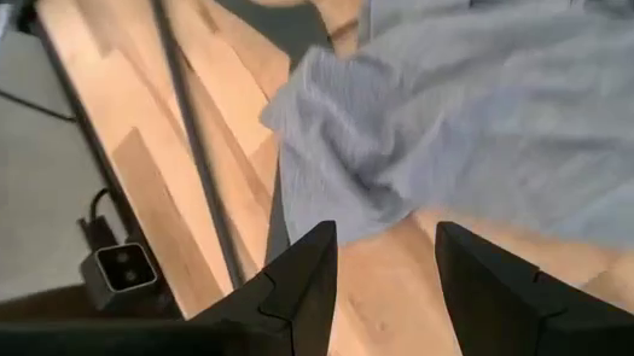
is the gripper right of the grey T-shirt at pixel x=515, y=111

no

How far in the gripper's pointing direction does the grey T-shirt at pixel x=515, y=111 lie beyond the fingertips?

15.4 cm

